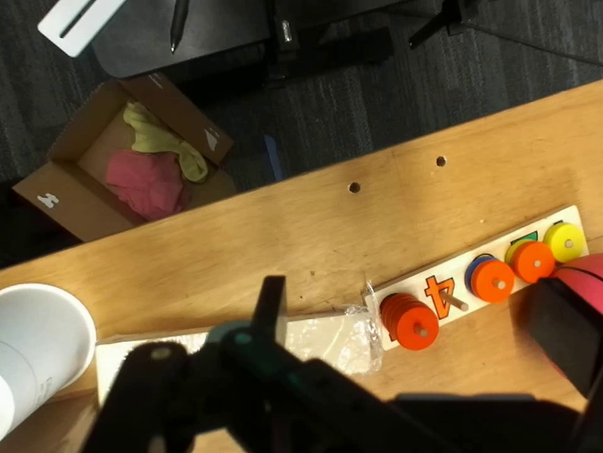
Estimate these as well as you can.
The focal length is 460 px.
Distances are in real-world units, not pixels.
[request] How far is point column 596, row 251 from point column 436, row 349?
[reply] 7.3 inches
[request] From the viewpoint of this shot, is point column 44, row 307 under 30 inches away? Answer yes or no.
[reply] yes
[request] I'd like the distance from the camera to point column 596, row 251.
[reply] 17.1 inches
[request] How much distance separates the camera from point column 228, row 404?
[reply] 4.6 inches
[request] From this vantage point, how far off is point column 436, row 349?
[reply] 16.6 inches
